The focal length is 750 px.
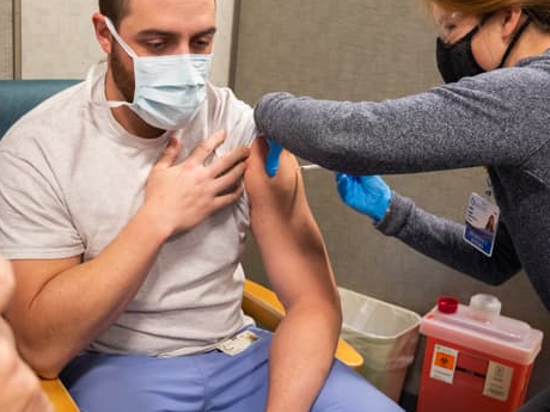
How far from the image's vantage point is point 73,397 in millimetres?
1358

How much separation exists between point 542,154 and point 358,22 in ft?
4.19

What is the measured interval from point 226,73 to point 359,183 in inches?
44.6

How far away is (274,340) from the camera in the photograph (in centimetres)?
149

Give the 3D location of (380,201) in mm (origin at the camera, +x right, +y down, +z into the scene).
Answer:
(226, -10, 1608)

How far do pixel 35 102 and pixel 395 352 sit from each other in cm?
127

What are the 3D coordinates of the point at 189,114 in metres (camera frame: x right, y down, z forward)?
(-0.16, -0.18, 1.45)

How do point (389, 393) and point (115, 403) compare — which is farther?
point (389, 393)

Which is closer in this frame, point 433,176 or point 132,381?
point 132,381

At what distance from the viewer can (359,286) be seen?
8.18ft

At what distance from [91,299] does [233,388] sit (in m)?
0.36

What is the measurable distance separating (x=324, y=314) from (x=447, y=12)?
617mm

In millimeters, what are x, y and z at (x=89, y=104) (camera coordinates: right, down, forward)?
(-363, -198, 1481)

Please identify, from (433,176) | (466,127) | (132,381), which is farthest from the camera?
(433,176)

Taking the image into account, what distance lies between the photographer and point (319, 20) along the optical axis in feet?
7.82

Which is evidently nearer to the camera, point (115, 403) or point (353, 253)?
point (115, 403)

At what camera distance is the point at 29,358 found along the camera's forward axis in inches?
51.8

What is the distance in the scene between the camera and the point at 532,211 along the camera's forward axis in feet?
3.92

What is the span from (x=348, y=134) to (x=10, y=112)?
83 centimetres

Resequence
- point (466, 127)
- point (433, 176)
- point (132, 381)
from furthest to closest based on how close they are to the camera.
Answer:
point (433, 176), point (132, 381), point (466, 127)

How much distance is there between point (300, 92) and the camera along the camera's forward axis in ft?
8.11

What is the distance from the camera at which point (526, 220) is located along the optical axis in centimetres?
121

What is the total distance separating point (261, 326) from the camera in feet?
5.61
